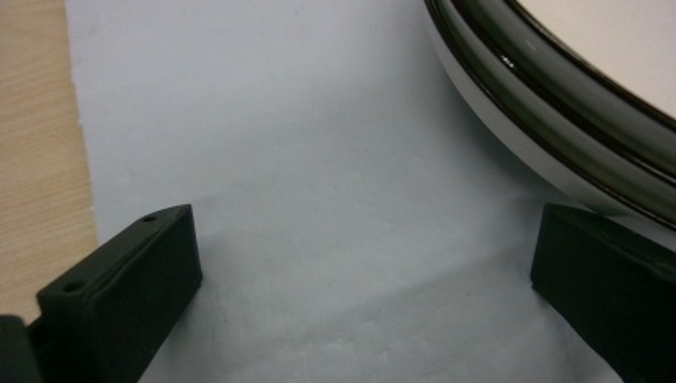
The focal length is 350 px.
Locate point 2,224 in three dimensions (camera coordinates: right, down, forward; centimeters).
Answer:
(-11.4, 1.1, 11.6)

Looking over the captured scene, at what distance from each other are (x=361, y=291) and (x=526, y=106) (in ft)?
0.201

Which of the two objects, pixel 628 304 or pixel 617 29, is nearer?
pixel 628 304

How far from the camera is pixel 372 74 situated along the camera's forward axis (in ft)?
0.410

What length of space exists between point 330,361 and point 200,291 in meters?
0.040

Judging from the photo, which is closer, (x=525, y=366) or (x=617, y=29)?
(x=525, y=366)

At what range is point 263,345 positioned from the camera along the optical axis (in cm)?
9.0

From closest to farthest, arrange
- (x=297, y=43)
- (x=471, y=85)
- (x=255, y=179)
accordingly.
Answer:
(x=471, y=85), (x=255, y=179), (x=297, y=43)

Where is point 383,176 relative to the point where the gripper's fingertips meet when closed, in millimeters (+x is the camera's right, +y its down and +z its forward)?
(5, -12, -4)

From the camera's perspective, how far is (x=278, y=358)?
89mm

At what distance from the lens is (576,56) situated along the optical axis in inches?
2.37

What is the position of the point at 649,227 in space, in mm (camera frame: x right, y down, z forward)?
(59, 7, 65)

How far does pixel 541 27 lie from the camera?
0.206 ft

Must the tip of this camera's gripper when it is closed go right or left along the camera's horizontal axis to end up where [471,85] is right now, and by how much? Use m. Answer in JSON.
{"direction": "right", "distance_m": 0.023}

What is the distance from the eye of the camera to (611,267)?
0.208 feet

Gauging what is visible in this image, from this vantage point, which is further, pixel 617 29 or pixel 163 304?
pixel 617 29

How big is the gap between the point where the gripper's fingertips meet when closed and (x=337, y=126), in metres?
0.031

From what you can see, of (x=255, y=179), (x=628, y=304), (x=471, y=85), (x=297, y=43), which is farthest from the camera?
(x=297, y=43)

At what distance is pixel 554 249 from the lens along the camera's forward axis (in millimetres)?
77

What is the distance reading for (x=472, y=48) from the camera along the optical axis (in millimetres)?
80

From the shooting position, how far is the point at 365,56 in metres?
0.128

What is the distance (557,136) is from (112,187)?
12.2cm

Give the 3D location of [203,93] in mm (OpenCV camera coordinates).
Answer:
(-48, -35, 122)

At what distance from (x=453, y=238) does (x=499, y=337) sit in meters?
0.028

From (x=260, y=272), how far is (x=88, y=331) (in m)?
0.047

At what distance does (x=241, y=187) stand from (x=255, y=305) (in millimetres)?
36

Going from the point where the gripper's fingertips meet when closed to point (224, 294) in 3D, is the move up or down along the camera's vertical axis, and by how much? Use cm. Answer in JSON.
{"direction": "down", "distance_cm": 2.1}
